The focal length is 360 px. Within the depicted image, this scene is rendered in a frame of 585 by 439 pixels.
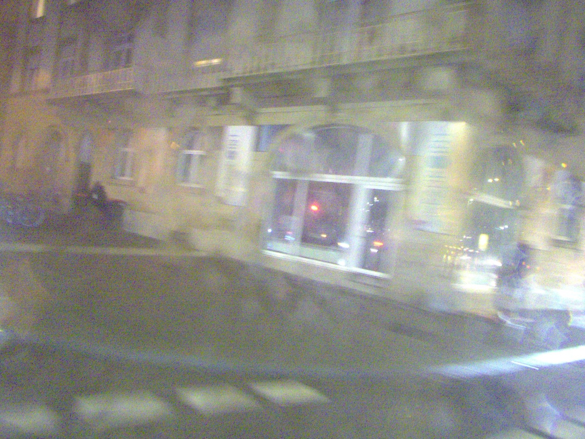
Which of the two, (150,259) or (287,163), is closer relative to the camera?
(150,259)

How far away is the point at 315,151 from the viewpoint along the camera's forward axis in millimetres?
9239

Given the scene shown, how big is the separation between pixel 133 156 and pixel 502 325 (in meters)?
13.0

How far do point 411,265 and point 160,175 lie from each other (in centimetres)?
879

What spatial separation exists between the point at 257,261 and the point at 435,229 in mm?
4660

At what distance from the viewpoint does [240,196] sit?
10.3 m

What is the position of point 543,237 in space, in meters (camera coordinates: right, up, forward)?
(6.76, -0.46, 9.46)

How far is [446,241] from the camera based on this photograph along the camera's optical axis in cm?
735

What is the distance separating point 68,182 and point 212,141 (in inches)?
333

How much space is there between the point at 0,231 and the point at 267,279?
22.7ft

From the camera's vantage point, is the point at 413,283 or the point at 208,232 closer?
the point at 413,283

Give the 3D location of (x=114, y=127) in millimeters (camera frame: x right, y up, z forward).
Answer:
(-6785, 3365, 14145)

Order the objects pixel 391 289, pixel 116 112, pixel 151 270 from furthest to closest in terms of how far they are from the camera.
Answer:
pixel 116 112 → pixel 391 289 → pixel 151 270

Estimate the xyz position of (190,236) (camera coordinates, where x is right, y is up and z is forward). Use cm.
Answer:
(-315, -53, 1130)

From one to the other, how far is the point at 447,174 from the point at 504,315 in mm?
3060

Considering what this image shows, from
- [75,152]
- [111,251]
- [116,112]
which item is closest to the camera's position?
[111,251]

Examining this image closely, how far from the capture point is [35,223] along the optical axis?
37.3 feet

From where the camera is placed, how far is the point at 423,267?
7367mm

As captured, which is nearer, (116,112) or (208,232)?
(208,232)

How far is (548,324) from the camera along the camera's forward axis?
26.0 ft

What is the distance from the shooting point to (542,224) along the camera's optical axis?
9366 millimetres

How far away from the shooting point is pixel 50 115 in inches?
677

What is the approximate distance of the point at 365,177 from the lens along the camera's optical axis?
8.43 m
